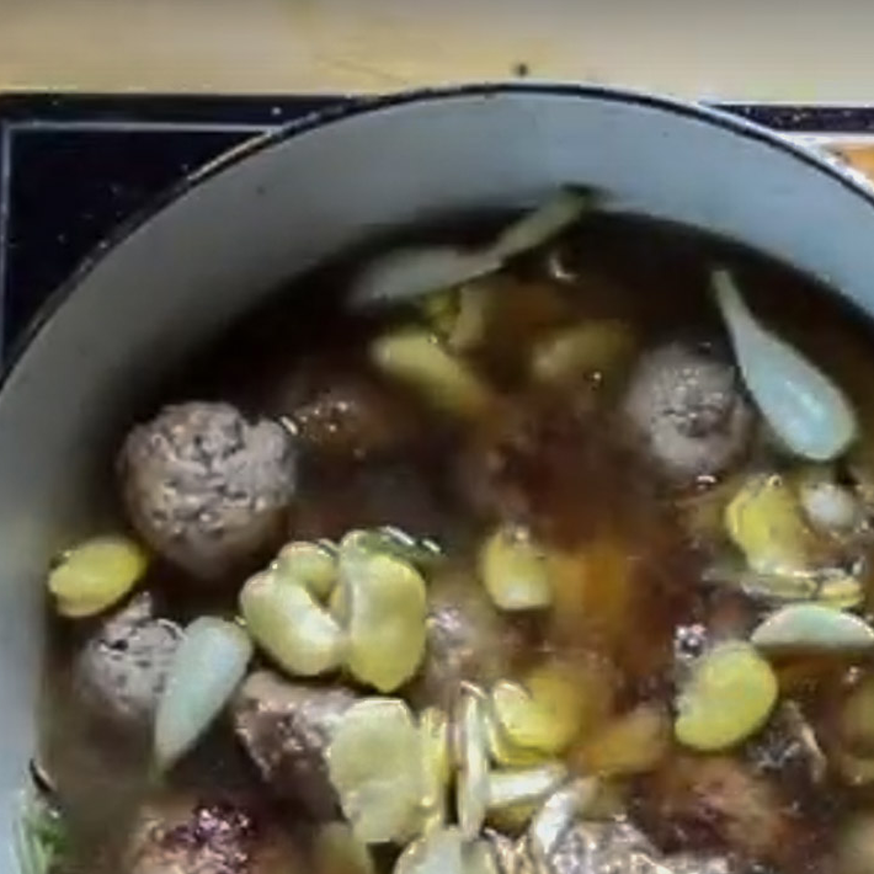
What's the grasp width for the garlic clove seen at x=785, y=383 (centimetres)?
1.5 cm

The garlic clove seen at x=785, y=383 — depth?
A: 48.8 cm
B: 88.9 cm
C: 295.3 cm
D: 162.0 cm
B

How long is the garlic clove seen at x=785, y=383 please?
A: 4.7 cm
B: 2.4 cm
A

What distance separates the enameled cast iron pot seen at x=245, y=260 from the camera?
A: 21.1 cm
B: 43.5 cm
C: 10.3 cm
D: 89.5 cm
D

